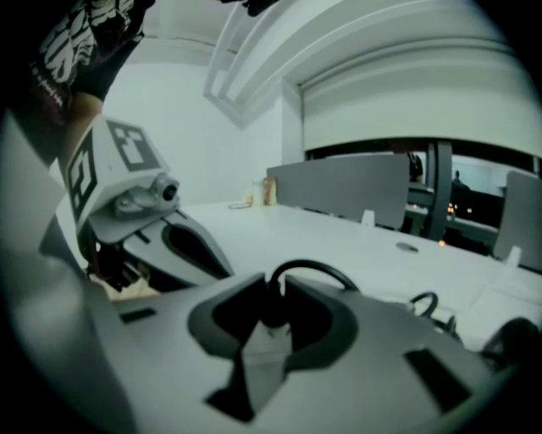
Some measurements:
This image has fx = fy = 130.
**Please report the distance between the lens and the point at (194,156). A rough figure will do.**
117 centimetres.

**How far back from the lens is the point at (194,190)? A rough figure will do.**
124 centimetres.

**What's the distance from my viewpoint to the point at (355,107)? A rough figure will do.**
56 centimetres.

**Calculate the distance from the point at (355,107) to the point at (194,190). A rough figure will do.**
158 centimetres.

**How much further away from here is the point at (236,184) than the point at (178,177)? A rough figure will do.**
38 centimetres.

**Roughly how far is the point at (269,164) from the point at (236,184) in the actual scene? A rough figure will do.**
65 centimetres.

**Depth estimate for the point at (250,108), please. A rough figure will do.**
119 centimetres.

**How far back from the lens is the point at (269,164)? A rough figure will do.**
100 centimetres.

